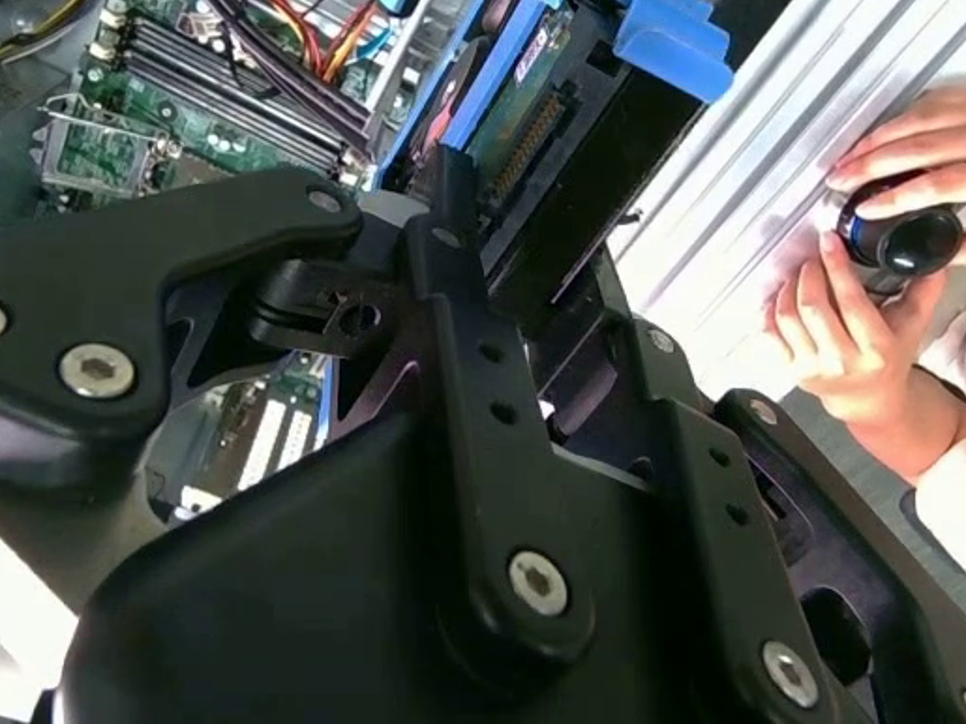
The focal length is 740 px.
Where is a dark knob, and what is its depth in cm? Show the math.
Pixel: (914, 244)
Edges: (852, 256), (938, 206)
Span in pixels = √((938 − 852)² + (256 − 206)²) = 99 px
True span ≈ 5.6 cm
Depth = focal length × true span / span in pixels = 740 × 5.6 / 99 = 41.9 cm
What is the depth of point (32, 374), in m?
0.064
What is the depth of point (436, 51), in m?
0.272
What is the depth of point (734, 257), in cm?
49.0
